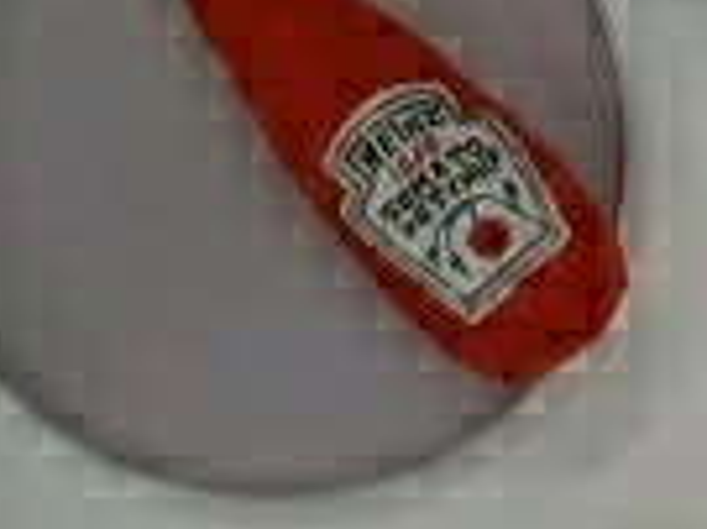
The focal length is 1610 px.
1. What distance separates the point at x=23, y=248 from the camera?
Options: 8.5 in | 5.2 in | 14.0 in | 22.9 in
22.9 in
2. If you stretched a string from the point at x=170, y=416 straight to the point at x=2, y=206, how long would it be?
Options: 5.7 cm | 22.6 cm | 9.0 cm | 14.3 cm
9.0 cm
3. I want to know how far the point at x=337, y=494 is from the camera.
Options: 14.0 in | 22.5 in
22.5 in
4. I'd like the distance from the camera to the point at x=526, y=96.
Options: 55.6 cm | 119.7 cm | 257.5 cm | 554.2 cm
55.6 cm
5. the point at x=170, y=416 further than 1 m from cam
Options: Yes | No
No
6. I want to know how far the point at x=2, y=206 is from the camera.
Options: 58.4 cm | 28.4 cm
58.4 cm
